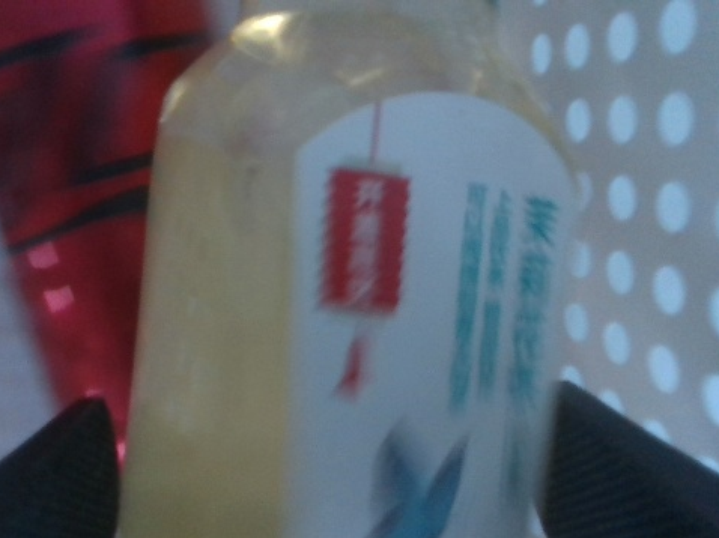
Only counting the approach direction, the red soda can at (66,166) is forward of the fingertip plane by 72 millimeters.
For the fingers to line up with the red soda can at (66,166), the hand should shift 65 millimeters to the left.
The picture puts the yellow juice bottle at (337,301) at a depth of 88 millimeters.
